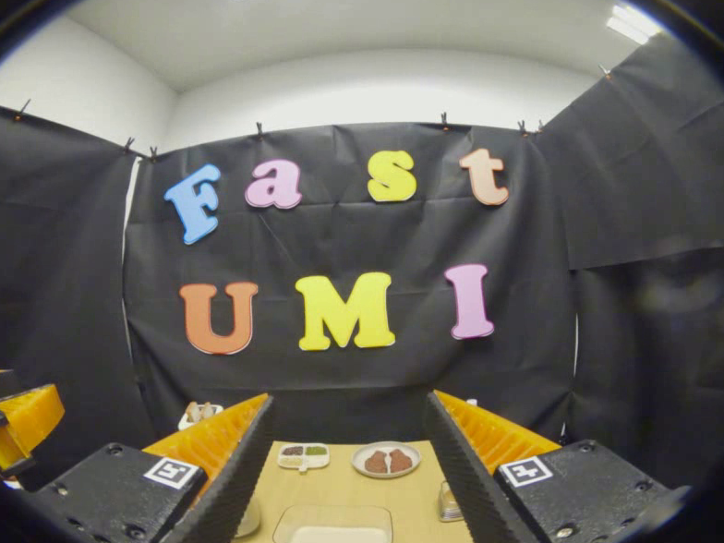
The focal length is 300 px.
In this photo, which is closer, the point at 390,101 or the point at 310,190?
the point at 310,190

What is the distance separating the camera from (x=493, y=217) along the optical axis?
112.4cm

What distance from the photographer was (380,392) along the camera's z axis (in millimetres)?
1000

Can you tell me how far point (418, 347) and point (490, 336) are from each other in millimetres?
289

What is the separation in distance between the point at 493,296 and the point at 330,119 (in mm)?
1151

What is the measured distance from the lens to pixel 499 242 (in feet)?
3.57

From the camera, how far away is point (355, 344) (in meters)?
1.04

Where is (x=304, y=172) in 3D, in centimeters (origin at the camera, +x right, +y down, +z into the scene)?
(-22.9, -45.8, 112.1)

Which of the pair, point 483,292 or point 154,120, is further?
point 154,120

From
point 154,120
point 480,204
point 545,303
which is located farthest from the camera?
point 154,120

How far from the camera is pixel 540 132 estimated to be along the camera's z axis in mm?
1125

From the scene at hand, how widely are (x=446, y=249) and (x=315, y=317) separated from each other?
0.57 meters

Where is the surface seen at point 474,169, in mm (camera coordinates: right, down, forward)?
(493, -509, 1160)

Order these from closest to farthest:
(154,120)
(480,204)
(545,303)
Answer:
1. (545,303)
2. (480,204)
3. (154,120)

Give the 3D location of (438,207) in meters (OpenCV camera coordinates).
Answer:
(0.305, -0.292, 1.131)

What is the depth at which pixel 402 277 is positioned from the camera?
1.09 m

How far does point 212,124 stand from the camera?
157.9 centimetres

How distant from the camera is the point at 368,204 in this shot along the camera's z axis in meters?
1.12

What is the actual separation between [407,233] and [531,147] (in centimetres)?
86.2

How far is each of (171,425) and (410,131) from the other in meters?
1.78

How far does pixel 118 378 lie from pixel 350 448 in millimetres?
916

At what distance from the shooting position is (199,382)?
3.055 ft

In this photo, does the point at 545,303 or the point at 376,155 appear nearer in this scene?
the point at 545,303
